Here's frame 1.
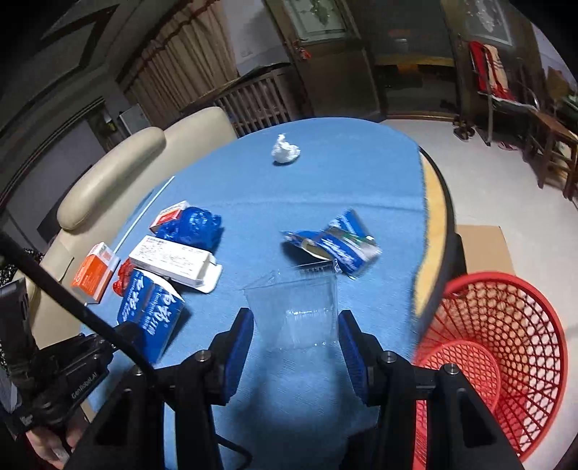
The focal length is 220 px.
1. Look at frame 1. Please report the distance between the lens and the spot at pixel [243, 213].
0.335 metres
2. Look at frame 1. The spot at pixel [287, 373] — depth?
0.159 metres
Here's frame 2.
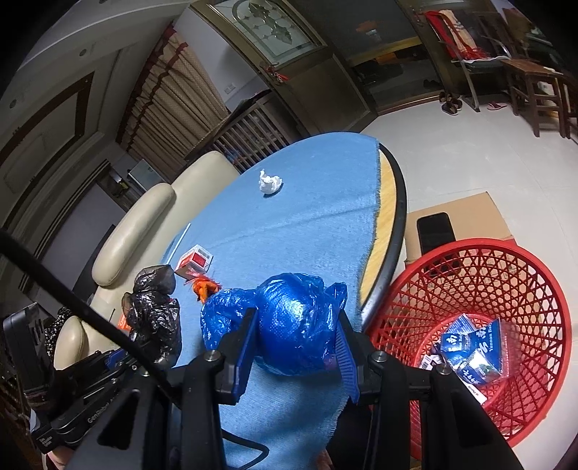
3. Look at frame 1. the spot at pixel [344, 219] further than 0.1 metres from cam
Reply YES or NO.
YES
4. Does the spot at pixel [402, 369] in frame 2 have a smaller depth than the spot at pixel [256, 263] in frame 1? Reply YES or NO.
YES
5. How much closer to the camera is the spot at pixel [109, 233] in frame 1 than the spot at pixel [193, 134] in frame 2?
2.295 metres
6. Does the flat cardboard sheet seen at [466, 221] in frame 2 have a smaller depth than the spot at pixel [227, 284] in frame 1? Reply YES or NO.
NO
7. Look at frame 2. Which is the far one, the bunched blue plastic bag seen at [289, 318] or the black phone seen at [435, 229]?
the black phone
